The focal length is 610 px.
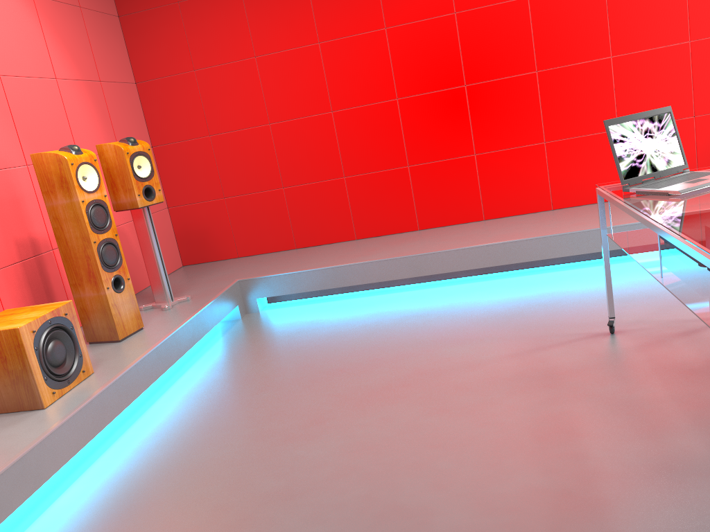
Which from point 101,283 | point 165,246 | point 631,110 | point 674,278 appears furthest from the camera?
point 165,246

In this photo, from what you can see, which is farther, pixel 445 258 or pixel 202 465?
pixel 445 258

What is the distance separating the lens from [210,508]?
80.9 inches

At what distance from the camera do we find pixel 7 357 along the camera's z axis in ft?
8.16

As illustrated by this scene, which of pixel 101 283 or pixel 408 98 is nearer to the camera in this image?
pixel 101 283

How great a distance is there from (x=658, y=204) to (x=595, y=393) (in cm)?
74

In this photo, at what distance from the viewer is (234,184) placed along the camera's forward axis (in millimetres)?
4900

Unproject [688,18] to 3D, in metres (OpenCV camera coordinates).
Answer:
(2.22, -1.65, 4.10)

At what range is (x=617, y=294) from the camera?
10.9ft

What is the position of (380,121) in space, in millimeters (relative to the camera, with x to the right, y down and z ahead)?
(189, -1080, 4594)

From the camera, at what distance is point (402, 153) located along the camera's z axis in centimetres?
462

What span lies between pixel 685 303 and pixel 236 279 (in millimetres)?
3065

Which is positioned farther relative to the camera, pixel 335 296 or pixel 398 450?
pixel 335 296

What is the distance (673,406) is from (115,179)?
123 inches

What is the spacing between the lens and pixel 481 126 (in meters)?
4.48

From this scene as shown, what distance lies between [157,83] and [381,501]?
12.9 ft

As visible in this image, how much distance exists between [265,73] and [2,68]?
5.92 feet

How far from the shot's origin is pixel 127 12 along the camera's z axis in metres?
4.69

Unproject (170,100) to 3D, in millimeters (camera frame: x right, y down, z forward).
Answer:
(-1439, -1298, 4808)

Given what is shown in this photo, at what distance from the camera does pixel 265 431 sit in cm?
252

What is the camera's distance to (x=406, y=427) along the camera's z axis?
2.34m

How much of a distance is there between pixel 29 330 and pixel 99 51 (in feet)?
8.69

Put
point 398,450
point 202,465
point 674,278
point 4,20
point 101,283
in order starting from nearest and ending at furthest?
point 674,278 → point 398,450 → point 202,465 → point 101,283 → point 4,20
